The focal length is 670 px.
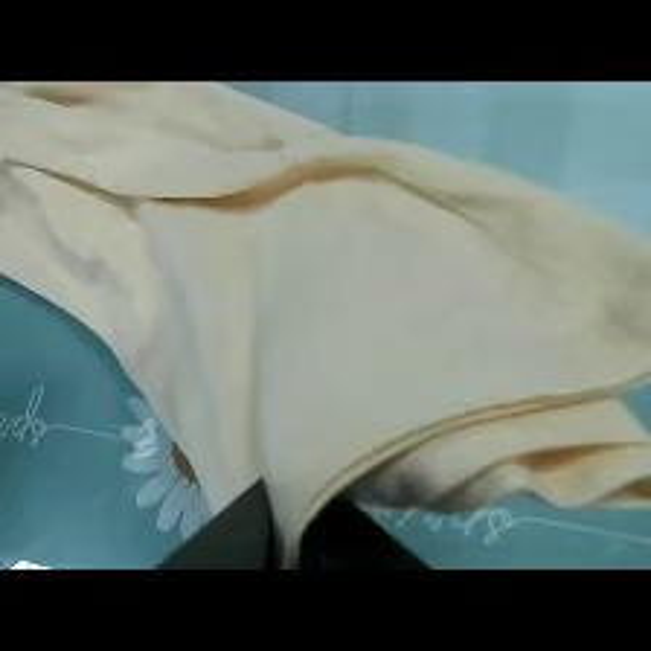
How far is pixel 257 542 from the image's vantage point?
0.15 meters

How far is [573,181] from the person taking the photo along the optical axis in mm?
329

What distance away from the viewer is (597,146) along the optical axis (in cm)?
32.6

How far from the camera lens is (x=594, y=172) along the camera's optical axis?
32.6 centimetres

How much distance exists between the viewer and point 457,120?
34.9 cm

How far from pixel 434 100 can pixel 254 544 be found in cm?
28.7

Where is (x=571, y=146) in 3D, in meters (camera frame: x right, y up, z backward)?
(0.142, 0.106, -0.329)

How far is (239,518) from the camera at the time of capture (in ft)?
0.51

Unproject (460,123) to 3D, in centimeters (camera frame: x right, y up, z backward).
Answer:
(9.3, 12.4, -34.8)

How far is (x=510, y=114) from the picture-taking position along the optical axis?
34.0 centimetres

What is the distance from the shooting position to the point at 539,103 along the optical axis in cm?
33.4

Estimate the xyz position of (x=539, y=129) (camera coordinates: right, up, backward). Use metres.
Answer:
(0.128, 0.117, -0.335)

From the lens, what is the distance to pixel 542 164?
0.33 metres
